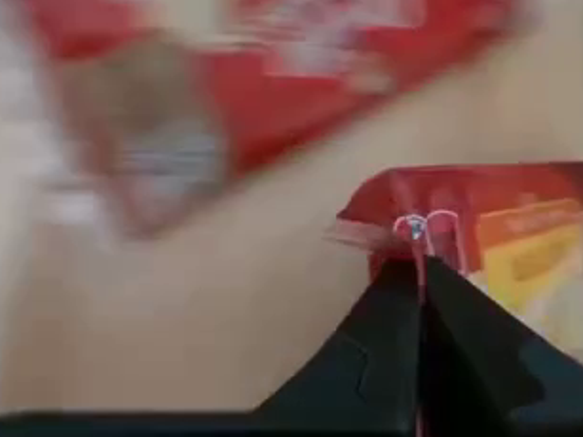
between pixel (118,242) and pixel (399,92) which is further from camera
Answer:
pixel (399,92)
How far does pixel (219,232) lie from the point of view of this shot, in metres? Digits only.
Answer:
0.167
Quick sanity check: pixel (413,156) more than 0.4m out from the camera? (Y/N)
Answer:
N
the depth at pixel (525,411), in metres? Digits only.
Answer:
0.057
Length of the straight line joining pixel (525,411) and pixel (413,156), in metres? Digits only.
Answer:
0.144
What depth does the camera see pixel (390,143) at, in metres? Digits only.
Answer:
0.192
depth of pixel (352,198)
(in metres) Digits only.
Answer:
0.182
